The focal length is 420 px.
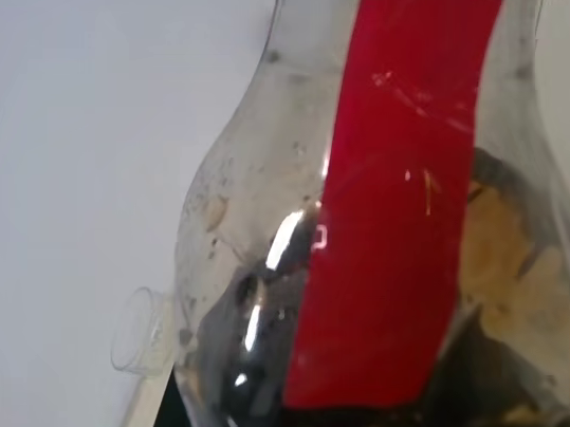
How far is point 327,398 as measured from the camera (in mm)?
64

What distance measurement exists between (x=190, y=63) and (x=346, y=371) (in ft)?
1.88

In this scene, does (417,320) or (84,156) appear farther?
(84,156)

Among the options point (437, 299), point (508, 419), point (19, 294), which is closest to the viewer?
point (508, 419)

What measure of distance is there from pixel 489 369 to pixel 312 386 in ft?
0.10

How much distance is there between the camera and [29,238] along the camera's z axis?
0.45 m

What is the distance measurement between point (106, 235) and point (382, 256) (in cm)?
46.7

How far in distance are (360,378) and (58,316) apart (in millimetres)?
490

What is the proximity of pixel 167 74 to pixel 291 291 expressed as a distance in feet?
1.73

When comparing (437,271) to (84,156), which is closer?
(437,271)

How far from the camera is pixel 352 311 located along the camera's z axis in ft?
0.27

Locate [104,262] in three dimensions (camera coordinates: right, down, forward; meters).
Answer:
(-0.214, 0.059, 0.497)

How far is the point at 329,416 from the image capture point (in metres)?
0.06

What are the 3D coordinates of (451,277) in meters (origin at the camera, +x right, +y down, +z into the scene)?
(0.038, 0.015, 0.092)

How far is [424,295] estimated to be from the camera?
0.08 metres

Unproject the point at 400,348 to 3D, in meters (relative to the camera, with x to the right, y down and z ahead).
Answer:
(0.020, 0.023, 0.069)

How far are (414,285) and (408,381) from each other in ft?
0.09

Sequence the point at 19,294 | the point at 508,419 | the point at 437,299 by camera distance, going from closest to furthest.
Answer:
the point at 508,419
the point at 437,299
the point at 19,294

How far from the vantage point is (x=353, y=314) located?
0.08m

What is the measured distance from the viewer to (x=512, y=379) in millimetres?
67

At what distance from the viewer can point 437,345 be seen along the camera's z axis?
69mm

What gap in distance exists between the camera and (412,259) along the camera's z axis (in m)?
0.10

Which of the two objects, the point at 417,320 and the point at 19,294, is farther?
the point at 19,294
